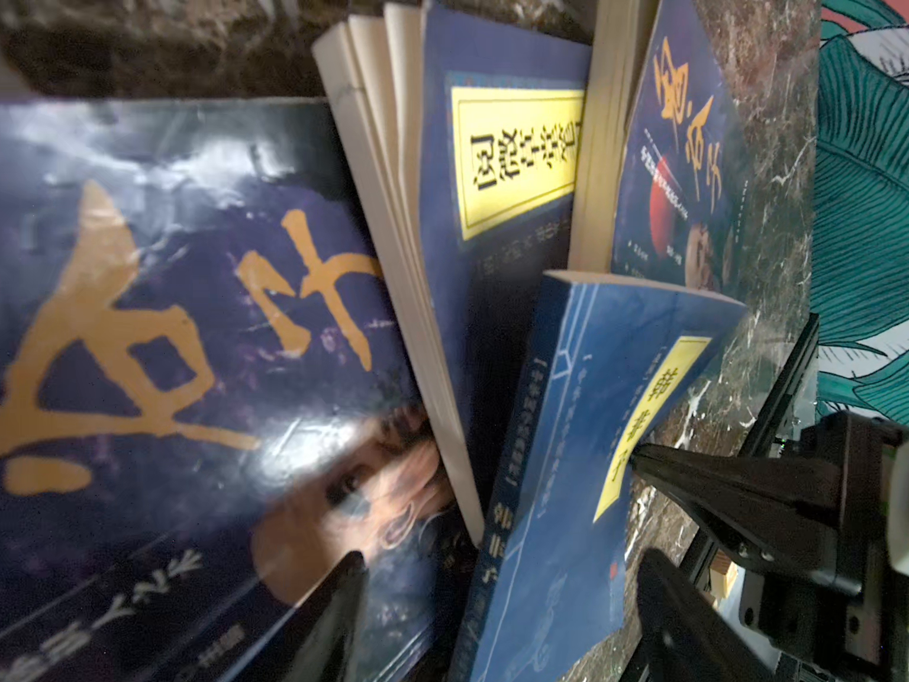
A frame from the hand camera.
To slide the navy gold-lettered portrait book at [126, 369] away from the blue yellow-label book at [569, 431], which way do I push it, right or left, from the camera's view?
left
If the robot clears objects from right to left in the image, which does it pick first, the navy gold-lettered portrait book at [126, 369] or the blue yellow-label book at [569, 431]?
the blue yellow-label book
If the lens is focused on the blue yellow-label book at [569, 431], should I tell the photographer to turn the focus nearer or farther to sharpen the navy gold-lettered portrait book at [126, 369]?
nearer
